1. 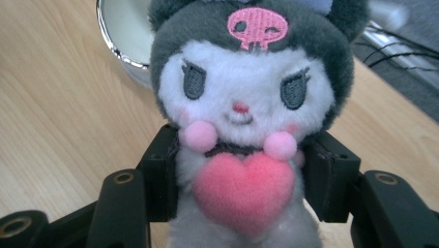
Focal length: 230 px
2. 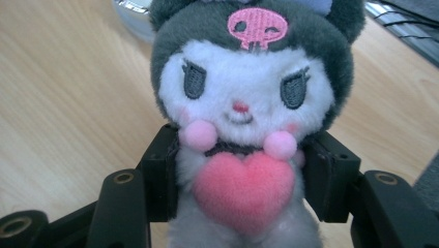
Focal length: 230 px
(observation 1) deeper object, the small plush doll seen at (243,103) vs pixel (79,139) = pixel (79,139)
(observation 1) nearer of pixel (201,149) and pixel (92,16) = pixel (201,149)
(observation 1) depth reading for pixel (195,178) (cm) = 7.6
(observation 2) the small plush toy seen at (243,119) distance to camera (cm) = 7.3
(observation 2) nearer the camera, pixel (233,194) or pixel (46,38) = pixel (233,194)
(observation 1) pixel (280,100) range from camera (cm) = 7.2
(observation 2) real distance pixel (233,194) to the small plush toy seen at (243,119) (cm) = 2.4
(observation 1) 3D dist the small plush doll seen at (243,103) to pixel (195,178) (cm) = 3.0
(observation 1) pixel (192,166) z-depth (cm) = 7.9
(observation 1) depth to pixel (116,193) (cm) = 6.1
